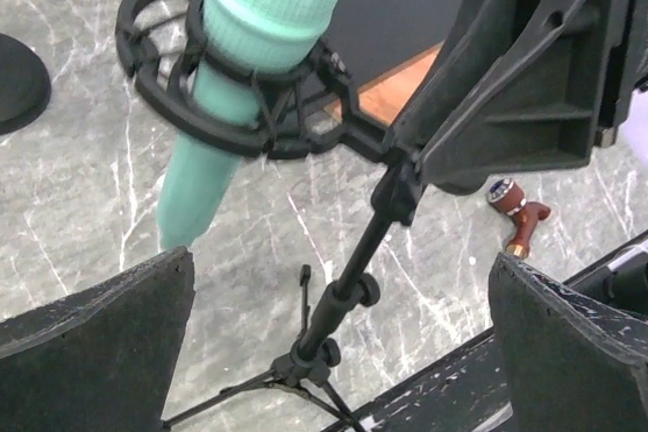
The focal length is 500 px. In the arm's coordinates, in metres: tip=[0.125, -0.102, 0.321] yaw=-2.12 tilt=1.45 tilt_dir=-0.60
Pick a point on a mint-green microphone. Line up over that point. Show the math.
Mint-green microphone: pixel (253, 33)
Spot straight below the gripper: (190, 410)
Gap right in the image ≈ -0.038 m (measured in the arm's xy plane; from this camera angle, the point appears right of the landing spot)
Gap up in the image ≈ 0.067 m
Image right, in the arm's axes = (cos(yaw), sin(yaw)) = (cos(-2.12), sin(-2.12)) = (-0.522, -0.853)
Image up, in the arm's axes = (-sin(yaw), cos(yaw)) = (0.853, -0.522)
Move = gap right * image right + gap up * image up = -0.038 * (-0.522, -0.853) + 0.067 * (0.853, -0.522) = (0.077, -0.003) m
Target = tip + move = (0.125, -0.102) + (0.077, -0.003) = (0.202, -0.105) m
Distance to move = sqrt(0.077^2 + (-0.003)^2) = 0.077 m
Lined up already (within 0.02 m)? 0.077 >= 0.02, so no
